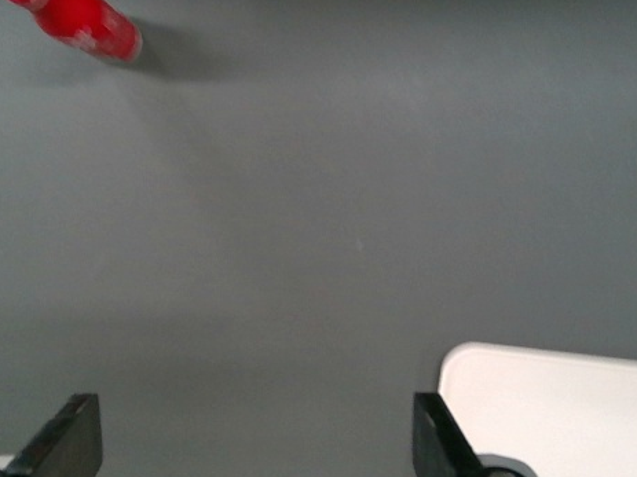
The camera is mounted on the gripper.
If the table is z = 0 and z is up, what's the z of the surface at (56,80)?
0.0 cm.
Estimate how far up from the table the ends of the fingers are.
39.3 cm.
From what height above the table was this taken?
54.2 cm.
